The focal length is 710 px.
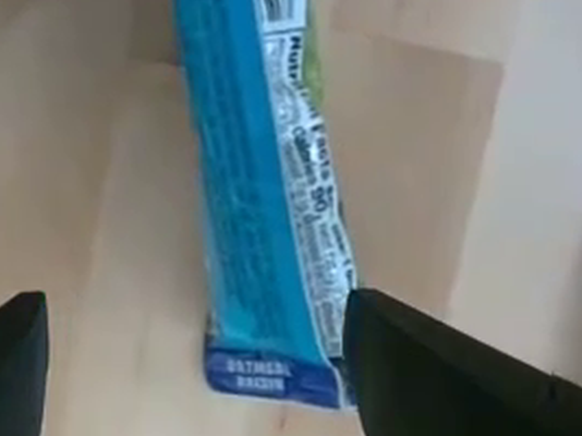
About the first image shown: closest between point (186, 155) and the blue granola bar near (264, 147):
the blue granola bar near (264, 147)
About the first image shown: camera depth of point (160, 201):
6.2 inches
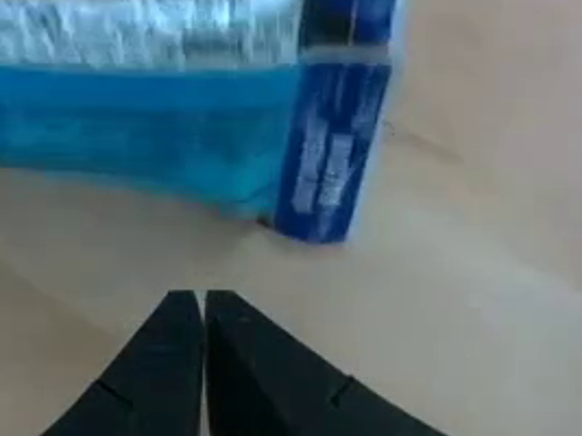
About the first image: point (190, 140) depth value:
6.2 inches
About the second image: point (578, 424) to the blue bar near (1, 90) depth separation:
0.8 inches
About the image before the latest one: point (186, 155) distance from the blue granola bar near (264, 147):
1.2 inches
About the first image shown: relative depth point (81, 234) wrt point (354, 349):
1.7 inches
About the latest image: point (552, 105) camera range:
4.6 inches
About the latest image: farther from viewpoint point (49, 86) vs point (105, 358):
point (105, 358)
